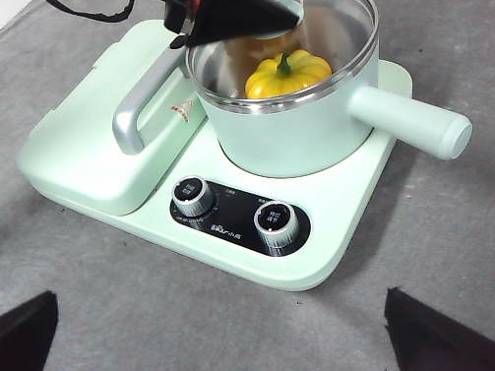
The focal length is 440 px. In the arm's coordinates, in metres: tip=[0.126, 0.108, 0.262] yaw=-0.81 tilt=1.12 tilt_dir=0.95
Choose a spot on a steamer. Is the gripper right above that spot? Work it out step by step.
Steamer: pixel (291, 141)
Going straight down, the gripper lands: below the image
Error right in the image ~ 0.008 m
Error up in the image ~ 0.206 m
Image right, in the arm's axes = (cos(yaw), sin(yaw)) = (cos(-0.81), sin(-0.81)) = (0.689, -0.724)
Image up, in the arm's axes = (-sin(yaw), cos(yaw)) = (0.724, 0.689)
Move = error right * image right + error up * image up = 0.008 * (0.689, -0.724) + 0.206 * (0.724, 0.689) = (0.155, 0.136) m
New position = tip + move = (0.126, 0.108) + (0.155, 0.136) = (0.281, 0.244) m
Length of the move = sqrt(0.155**2 + 0.136**2) = 0.206 m
Lined up (within 0.02 m)? 0.206 >= 0.02, so no
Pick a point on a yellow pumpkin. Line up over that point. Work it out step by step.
Yellow pumpkin: pixel (288, 74)
Going straight down, the gripper lands: below the image
Error right in the image ~ 0.015 m
Error up in the image ~ 0.281 m
Image right, in the arm's axes = (cos(yaw), sin(yaw)) = (cos(-0.81), sin(-0.81)) = (0.689, -0.724)
Image up, in the arm's axes = (-sin(yaw), cos(yaw)) = (0.724, 0.689)
Move = error right * image right + error up * image up = 0.015 * (0.689, -0.724) + 0.281 * (0.724, 0.689) = (0.214, 0.183) m
New position = tip + move = (0.126, 0.108) + (0.214, 0.183) = (0.340, 0.291) m
Length of the move = sqrt(0.214**2 + 0.183**2) = 0.282 m
Lined up before the move (within 0.02 m)? 0.282 >= 0.02, so no
